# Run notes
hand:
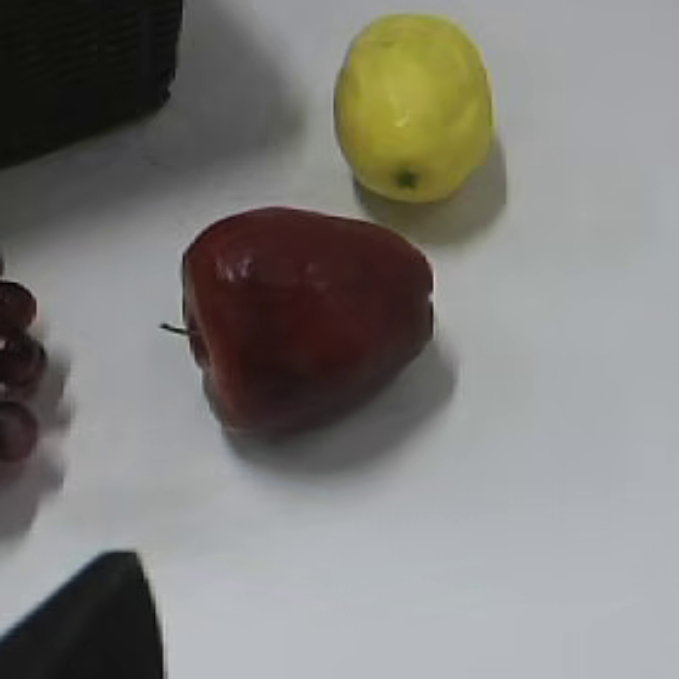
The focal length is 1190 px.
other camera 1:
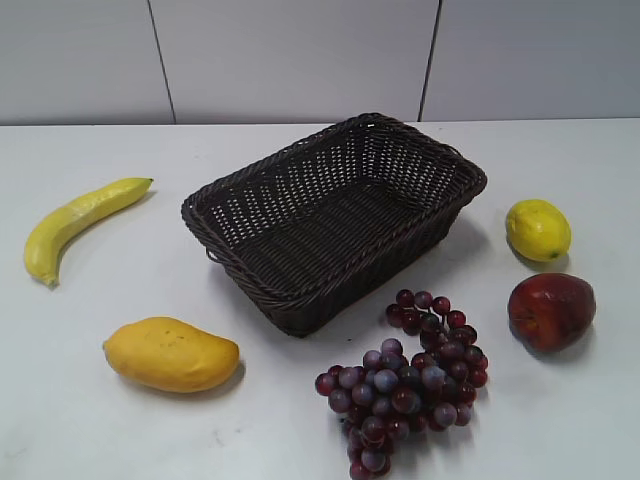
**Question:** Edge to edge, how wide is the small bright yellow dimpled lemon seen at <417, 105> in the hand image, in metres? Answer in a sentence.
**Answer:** It's about 0.060 m across.

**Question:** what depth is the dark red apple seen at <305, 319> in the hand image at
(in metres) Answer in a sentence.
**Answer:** That's 0.361 m.

